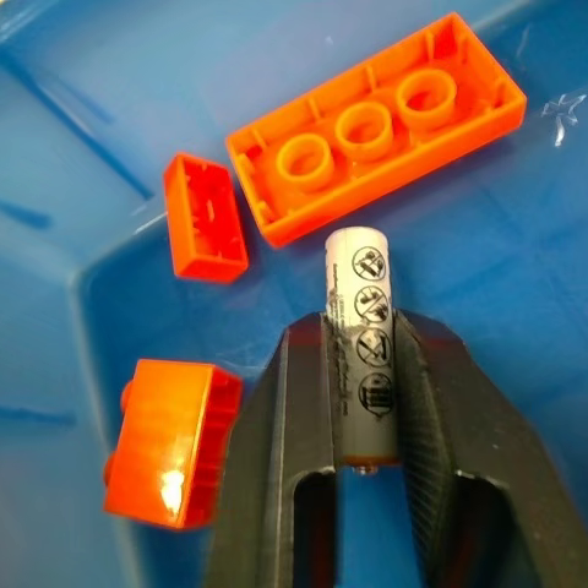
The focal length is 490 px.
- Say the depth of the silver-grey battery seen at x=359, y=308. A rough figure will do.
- 10 cm.
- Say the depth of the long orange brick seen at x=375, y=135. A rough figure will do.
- 12 cm.
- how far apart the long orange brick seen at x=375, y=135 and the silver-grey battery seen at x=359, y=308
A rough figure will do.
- 5 cm.
